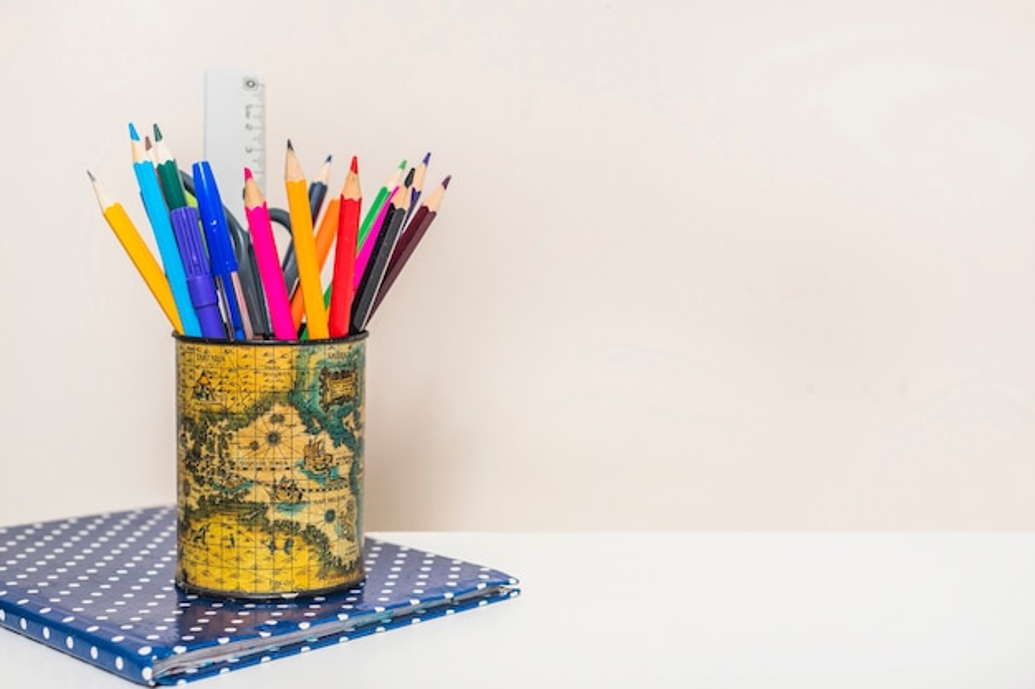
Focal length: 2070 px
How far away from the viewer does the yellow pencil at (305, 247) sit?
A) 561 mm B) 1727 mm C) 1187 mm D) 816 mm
D)
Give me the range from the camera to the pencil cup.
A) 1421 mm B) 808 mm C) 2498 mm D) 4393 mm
B)
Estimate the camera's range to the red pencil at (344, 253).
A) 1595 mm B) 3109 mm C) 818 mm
C)
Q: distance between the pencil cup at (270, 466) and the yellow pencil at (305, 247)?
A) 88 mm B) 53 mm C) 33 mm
A)
